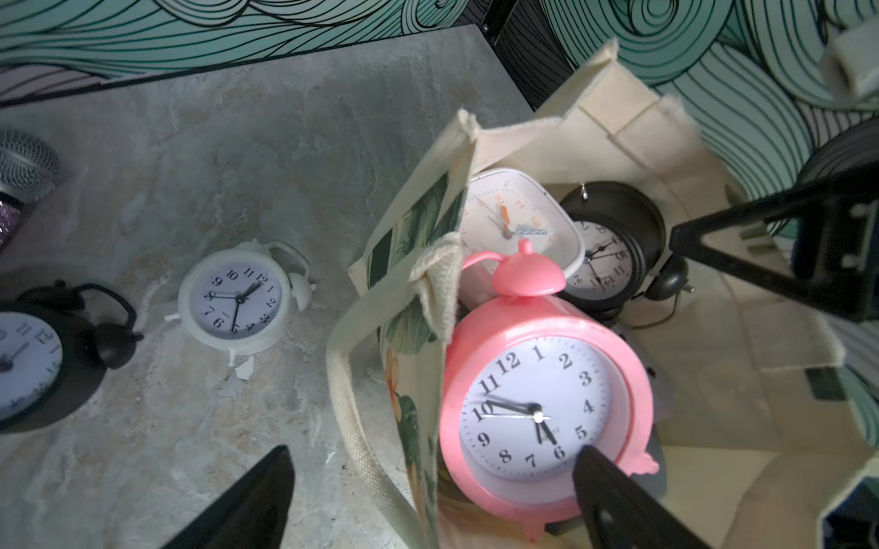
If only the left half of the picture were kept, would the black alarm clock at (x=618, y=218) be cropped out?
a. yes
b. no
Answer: a
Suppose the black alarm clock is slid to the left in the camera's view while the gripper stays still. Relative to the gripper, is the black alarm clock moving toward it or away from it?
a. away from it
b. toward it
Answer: b
